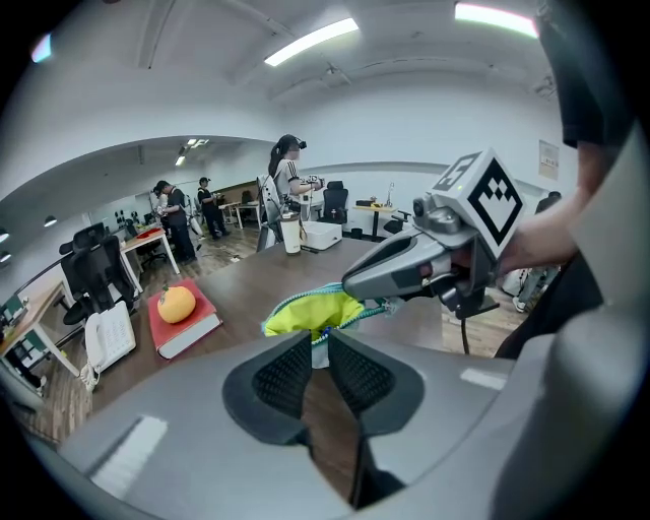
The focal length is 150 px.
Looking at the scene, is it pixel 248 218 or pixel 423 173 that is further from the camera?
pixel 248 218

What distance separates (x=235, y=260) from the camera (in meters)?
2.52

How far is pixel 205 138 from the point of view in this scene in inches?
77.07

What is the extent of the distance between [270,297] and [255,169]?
463.3cm

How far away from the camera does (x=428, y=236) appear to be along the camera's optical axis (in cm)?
13.3

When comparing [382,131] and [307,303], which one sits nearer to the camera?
[307,303]

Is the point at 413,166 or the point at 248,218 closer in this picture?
the point at 413,166

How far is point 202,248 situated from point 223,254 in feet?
3.38

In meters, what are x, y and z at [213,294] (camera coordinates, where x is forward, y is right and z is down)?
(0.461, -0.367, 0.128)

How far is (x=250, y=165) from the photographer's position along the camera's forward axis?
3.88 metres

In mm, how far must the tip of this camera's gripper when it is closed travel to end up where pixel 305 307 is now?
61

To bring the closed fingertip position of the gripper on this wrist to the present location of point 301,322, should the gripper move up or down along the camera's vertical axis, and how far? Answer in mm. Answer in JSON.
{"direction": "down", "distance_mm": 22}

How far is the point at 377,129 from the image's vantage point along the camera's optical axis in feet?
6.89

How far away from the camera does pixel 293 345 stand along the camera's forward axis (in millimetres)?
83

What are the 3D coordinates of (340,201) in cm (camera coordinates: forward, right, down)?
(298.2, 42.3, -113.1)

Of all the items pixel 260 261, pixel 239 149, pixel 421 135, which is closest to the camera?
pixel 260 261

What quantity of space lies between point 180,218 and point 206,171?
4.41 m

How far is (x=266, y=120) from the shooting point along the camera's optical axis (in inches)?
102.38

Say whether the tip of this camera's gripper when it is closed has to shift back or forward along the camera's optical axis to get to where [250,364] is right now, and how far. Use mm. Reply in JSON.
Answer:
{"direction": "back", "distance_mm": 50}

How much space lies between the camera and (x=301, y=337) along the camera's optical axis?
0.10 meters

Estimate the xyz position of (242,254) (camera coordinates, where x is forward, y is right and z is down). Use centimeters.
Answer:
(275.9, -149.3, -5.3)

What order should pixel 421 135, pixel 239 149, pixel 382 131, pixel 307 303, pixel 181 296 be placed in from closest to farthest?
pixel 307 303
pixel 181 296
pixel 421 135
pixel 382 131
pixel 239 149

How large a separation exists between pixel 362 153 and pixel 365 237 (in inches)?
62.87

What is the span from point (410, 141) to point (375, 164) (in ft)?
2.39

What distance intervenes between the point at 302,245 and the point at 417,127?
9.168 feet

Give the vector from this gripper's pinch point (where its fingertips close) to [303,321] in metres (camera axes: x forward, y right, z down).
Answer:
(0.057, -0.027, 0.020)

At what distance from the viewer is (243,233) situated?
13.654 feet
